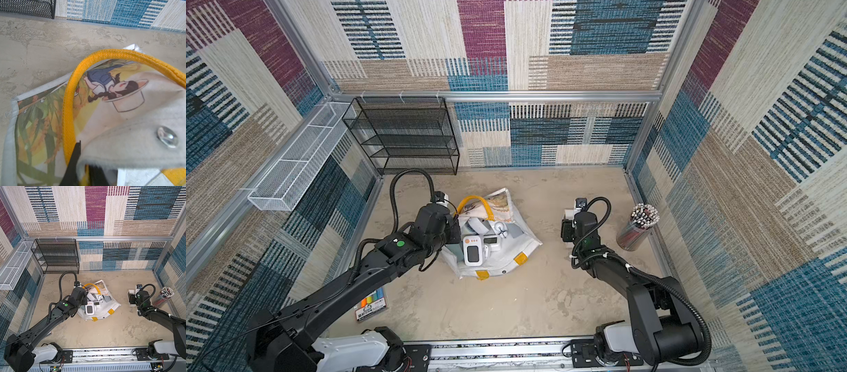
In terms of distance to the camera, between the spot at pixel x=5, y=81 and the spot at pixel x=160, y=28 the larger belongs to the spot at pixel x=160, y=28.
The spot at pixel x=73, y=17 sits 43.1 centimetres from the camera.
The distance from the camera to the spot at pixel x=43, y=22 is 38.7 centimetres.
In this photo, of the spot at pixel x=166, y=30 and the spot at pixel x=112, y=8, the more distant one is the spot at pixel x=166, y=30.
